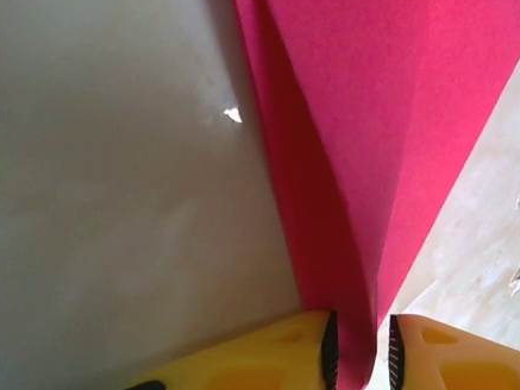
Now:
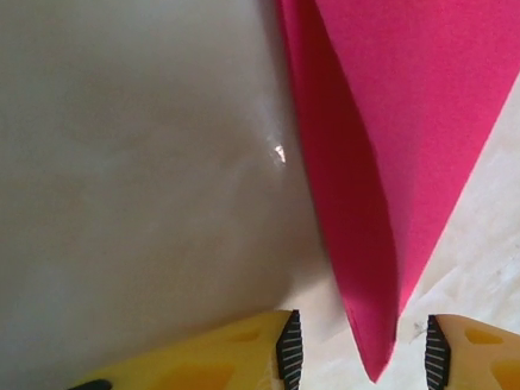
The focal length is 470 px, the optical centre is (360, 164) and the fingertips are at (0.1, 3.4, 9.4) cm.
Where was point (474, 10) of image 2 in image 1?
[467, 17]
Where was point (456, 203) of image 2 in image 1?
[435, 220]
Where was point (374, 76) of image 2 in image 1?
[347, 117]
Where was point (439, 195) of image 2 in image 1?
[418, 215]
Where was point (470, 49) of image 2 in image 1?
[460, 61]
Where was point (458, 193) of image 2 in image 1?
[438, 210]
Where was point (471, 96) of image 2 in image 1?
[457, 110]
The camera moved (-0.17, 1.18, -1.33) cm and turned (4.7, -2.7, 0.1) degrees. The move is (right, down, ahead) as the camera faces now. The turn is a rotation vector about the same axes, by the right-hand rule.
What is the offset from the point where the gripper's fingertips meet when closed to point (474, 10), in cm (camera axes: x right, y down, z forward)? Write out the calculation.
Match in image 1: (467, 17)
Lens distortion: small
With the camera's turn undone = (467, 17) rotated by (-4.7, 2.7, -0.1) degrees = (488, 57)
Parallax in y = 57 - 10 = 47 px
Pixels from centre = 57 - 164 = -107 px
Depth = (focal length × move down - pixels from centre × move ahead) / parallax = (470 × 1.18 - (-107) × (-1.33)) / 47 = (554.6 - 142.31) / 47 = 412.29 / 47 = 8.8 cm
Right of the camera = (x - centre x) × depth / focal length = (474 - 360) × 8.8 / 470 = 2.1 cm
Down from the camera = (y - centre y) × depth / focal length = (10 - 164) × 8.8 / 470 = -2.9 cm
From the fingertips = (right, down, depth) - fingertips = (2.1, -2.9, 8.8) - (0.1, 3.4, 9.4) = (2.0, -6.3, -0.6) cm
Would the fingertips close on that exact spot? no
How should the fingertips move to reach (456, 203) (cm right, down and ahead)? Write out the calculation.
Match in image 1: (435, 220)
Lens distortion: small
With the camera's turn undone = (435, 220) rotated by (-4.7, 2.7, -0.1) degrees = (459, 260)
Parallax in y = 260 - 203 = 57 px
Pixels from centre = 260 - 164 = 96 px
Depth = (focal length × move down - pixels from centre × move ahead) / parallax = (470 × 1.18 - 96 × (-1.33)) / 57 = (554.6 - (-127.68)) / 57 = 682.28 / 57 = 12.0 cm
Right of the camera = (x - centre x) × depth / focal length = (456 - 360) × 12.0 / 470 = 2.5 cm
Down from the camera = (y - centre y) × depth / focal length = (203 - 164) × 12.0 / 470 = 1.0 cm
From the fingertips = (right, down, depth) - fingertips = (2.5, 1.0, 12.0) - (0.1, 3.4, 9.4) = (2.4, -2.4, 2.6) cm
Would the fingertips close on that exact spot? no
